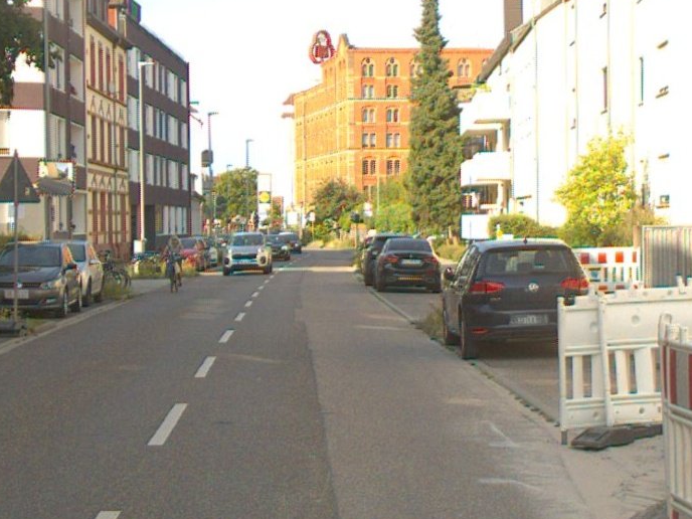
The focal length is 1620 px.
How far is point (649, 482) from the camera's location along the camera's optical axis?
1012cm

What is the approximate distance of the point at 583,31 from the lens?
54722 millimetres

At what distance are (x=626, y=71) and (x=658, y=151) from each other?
4.51 m

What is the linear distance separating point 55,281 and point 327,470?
72.2ft

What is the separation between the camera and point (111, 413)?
1441 cm

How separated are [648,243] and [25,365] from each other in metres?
21.0

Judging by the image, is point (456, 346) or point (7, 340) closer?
point (456, 346)

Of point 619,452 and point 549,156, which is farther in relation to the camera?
point 549,156

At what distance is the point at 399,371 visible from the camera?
61.0 ft

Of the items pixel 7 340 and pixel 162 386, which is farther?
pixel 7 340

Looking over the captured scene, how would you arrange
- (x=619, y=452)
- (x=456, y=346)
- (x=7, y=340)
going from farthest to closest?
(x=7, y=340) > (x=456, y=346) > (x=619, y=452)

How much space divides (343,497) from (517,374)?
8441 millimetres

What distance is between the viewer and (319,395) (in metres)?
16.0

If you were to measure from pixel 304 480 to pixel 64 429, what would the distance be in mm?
3577

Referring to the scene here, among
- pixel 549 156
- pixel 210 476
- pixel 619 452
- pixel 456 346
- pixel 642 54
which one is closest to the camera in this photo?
pixel 210 476

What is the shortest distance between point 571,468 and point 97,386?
736 centimetres

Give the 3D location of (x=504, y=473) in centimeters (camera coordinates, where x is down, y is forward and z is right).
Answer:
(135, 1079, 105)

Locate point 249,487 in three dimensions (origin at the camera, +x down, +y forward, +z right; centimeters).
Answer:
(134, 1007, -59)

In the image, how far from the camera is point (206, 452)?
1169 cm

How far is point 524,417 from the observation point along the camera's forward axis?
46.1 ft

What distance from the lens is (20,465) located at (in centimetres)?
1119

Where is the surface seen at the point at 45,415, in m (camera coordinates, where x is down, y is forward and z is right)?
(1.32, 14.38, -2.66)

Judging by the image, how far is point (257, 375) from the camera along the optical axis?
1829cm
